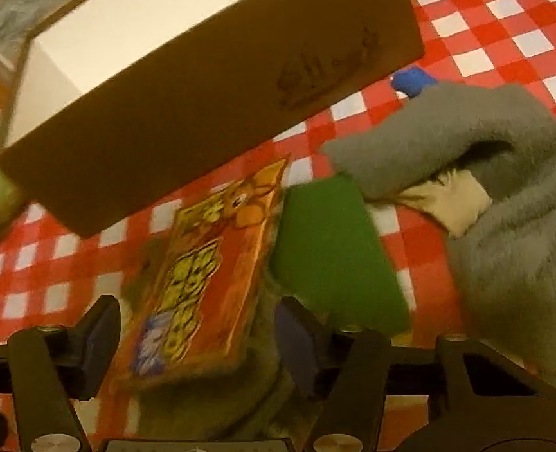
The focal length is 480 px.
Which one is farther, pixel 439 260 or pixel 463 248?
pixel 439 260

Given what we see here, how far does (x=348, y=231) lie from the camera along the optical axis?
0.25 meters

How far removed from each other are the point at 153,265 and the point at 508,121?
249mm

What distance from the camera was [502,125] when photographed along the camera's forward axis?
227mm

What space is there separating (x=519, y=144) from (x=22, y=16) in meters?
0.60

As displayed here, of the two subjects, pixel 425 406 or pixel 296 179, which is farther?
pixel 296 179

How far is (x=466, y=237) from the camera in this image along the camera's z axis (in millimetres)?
233

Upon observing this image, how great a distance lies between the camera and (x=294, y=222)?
270 mm

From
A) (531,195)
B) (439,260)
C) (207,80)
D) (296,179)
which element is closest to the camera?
(531,195)

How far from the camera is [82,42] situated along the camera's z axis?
503 millimetres

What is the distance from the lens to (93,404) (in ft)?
1.01

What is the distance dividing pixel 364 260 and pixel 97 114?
21.2cm

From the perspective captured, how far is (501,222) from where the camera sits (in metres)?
0.22

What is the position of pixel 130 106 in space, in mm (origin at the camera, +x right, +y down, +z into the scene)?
(-104, -85, 322)

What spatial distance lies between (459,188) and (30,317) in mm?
360

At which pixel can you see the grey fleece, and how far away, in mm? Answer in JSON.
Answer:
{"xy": [511, 224], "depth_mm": 223}

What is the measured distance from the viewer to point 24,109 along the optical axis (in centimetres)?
39.8

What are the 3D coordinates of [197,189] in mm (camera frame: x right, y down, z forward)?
(-65, -29, 388)
